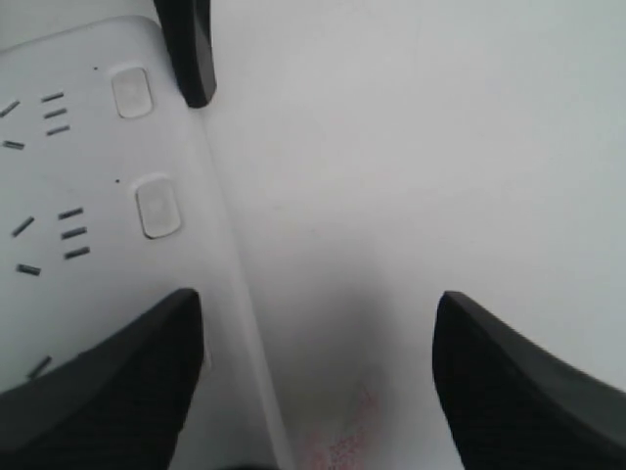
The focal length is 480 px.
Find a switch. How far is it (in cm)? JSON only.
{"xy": [159, 214], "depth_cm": 14.5}
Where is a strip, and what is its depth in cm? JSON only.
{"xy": [29, 220], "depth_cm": 14.6}
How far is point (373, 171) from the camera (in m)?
0.173
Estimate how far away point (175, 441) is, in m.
0.104
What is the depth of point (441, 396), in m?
0.115
